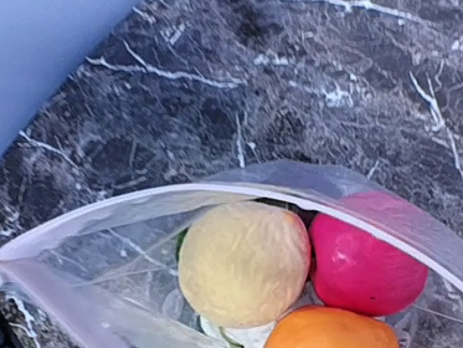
Input: Ignore everything else; how wide is the yellow fruit at (x=246, y=251), in mm? Roughly is fine.
Output: 72
Input: depth of the orange ball at (x=318, y=341)
Give it in mm. Roughly is fine.
Output: 202
